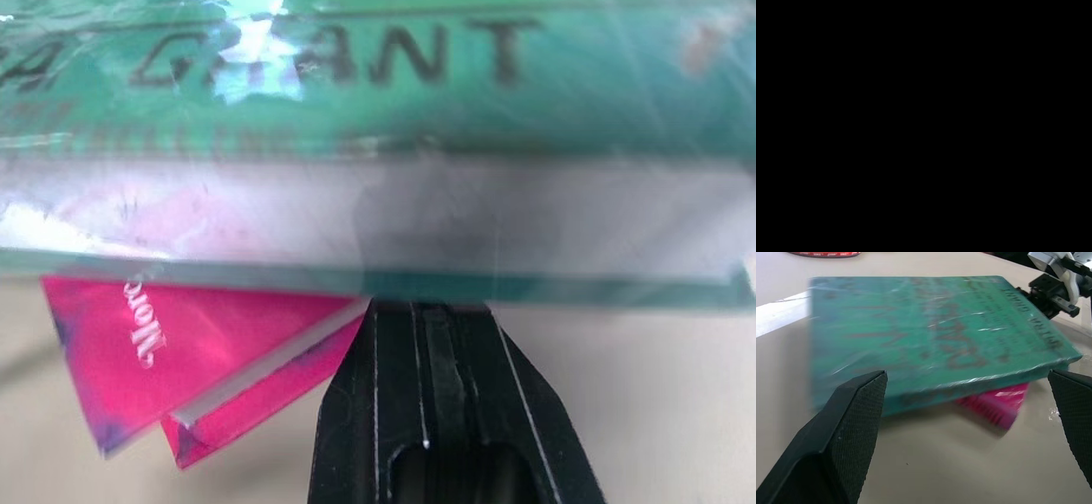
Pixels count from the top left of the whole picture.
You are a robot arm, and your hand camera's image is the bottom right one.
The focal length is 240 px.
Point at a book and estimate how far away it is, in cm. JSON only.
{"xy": [934, 335], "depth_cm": 21.6}
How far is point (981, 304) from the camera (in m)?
0.275
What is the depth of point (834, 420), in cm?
6.2
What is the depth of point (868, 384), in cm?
8.2
